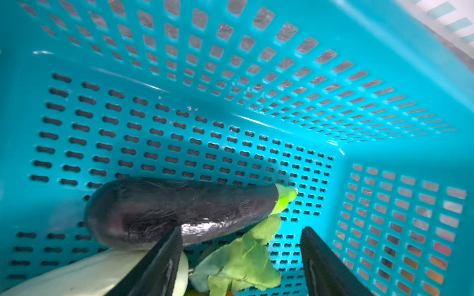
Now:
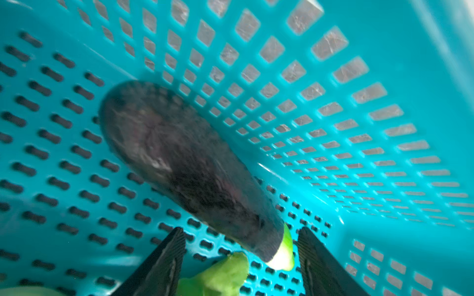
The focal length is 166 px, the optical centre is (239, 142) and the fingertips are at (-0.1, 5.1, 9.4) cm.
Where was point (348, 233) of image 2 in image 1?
[349, 160]
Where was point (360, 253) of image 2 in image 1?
[360, 173]
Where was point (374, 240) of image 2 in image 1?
[371, 161]
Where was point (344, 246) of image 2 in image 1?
[346, 171]
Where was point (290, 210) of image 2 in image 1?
[295, 154]
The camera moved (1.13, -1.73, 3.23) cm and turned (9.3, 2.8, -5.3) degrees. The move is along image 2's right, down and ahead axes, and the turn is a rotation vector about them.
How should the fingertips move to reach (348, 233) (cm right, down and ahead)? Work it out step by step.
Match in image 1: (349, 160)
Lens distortion: small, but non-square pixels can throw off triangulation
Estimated depth: about 16.1 cm
Right of the camera: about 10.6 cm
Down from the camera: about 8.2 cm
From the fingertips = (right, down, depth) - fingertips = (10.6, 8.2, 16.1) - (-0.1, 5.1, 9.4) = (10.7, 3.1, 6.7) cm
Between the fingers? no
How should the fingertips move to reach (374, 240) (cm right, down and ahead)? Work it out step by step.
Match in image 1: (371, 161)
Lens distortion: small, but non-square pixels can throw off triangulation
Estimated depth: about 14.4 cm
Right of the camera: about 11.7 cm
Down from the camera: about 8.0 cm
From the fingertips = (right, down, depth) - fingertips = (11.7, 8.0, 14.4) - (-0.1, 5.1, 9.4) = (11.8, 2.9, 5.0) cm
Between the fingers? no
